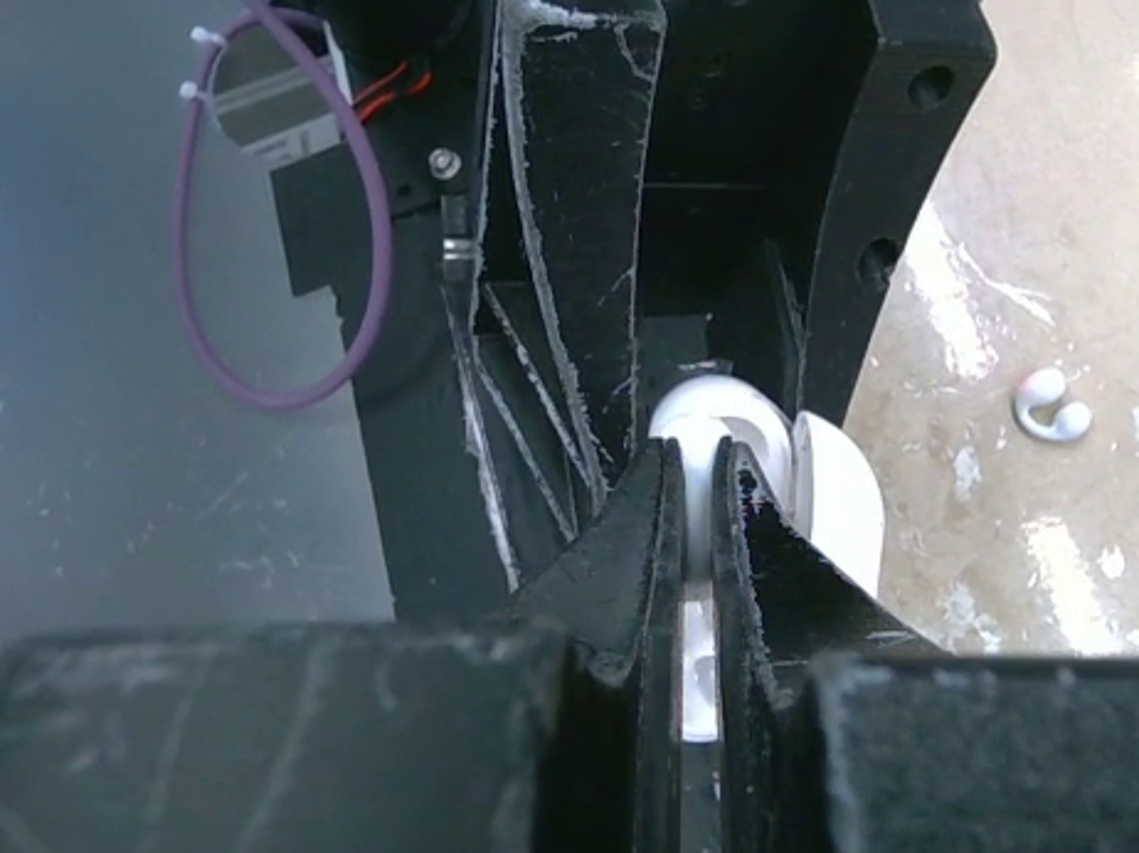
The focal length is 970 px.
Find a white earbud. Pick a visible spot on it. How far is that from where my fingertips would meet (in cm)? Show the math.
Where the fingertips would meet: at (700, 462), depth ≈ 14.9 cm
White earbud: at (1044, 390), depth ≈ 35.1 cm
Ahead = object depth − fingertip depth = 35.1 − 14.9 = 20.2 cm
Right of the fingertips ≈ 12.2 cm
Down from the fingertips ≈ -0.1 cm
Total distance = √(ahead² + right² + down²) = √(20.2² + 12.2² + (-0.1)²) = 23.6 cm
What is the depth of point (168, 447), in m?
0.408
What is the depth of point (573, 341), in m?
0.155
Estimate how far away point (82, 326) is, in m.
0.434
